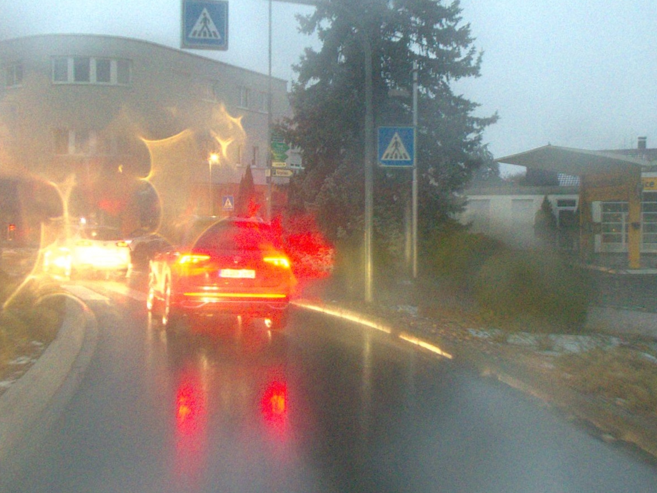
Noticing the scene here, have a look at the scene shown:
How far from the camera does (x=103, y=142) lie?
46.9 m

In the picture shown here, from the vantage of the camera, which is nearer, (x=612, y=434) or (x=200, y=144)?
(x=612, y=434)

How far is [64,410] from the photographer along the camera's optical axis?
25.1 feet

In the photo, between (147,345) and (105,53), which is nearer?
(147,345)

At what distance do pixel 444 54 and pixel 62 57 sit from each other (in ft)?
77.4

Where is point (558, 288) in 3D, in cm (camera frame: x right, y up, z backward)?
(368, -64, -1449)

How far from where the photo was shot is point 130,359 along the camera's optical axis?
34.1 ft

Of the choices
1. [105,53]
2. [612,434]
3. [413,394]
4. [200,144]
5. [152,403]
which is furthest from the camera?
[200,144]

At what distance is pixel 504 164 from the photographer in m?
37.6

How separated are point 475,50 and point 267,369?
2050 cm

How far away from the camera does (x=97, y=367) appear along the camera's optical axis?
381 inches

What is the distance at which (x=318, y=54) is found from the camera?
1186 inches

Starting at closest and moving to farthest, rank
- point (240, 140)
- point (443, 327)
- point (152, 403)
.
point (152, 403) < point (443, 327) < point (240, 140)

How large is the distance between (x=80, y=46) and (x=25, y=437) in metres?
42.4

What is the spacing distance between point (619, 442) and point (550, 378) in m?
1.89

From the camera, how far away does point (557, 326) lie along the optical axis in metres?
14.4

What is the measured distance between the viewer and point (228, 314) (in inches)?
488

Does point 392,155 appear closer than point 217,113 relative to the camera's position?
Yes

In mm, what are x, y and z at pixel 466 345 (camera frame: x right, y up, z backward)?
(1683, -1157, -11070)

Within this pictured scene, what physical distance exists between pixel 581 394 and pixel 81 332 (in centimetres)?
688

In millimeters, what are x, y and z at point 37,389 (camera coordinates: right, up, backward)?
(-2539, -1191, -7955)

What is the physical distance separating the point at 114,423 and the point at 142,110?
42.4 m

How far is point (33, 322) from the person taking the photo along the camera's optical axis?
10.8m
